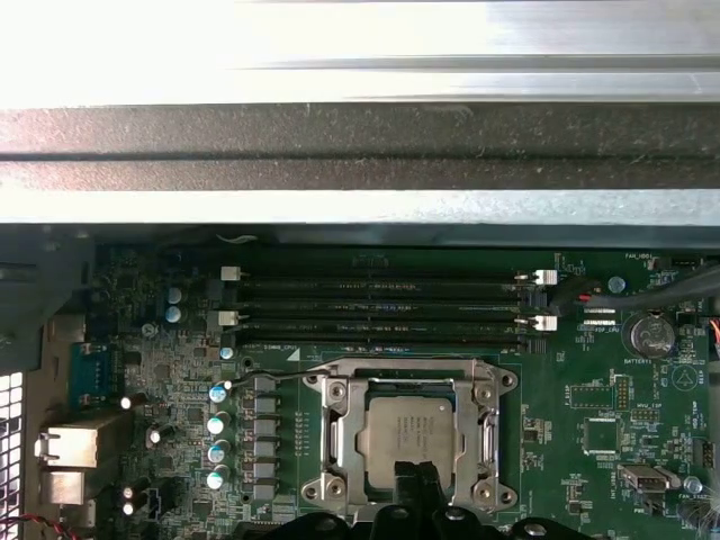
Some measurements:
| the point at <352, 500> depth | 207 millimetres. |
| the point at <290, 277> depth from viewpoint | 216 millimetres. |
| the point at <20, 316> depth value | 156 millimetres. |
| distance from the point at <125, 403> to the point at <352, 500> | 116 millimetres. |
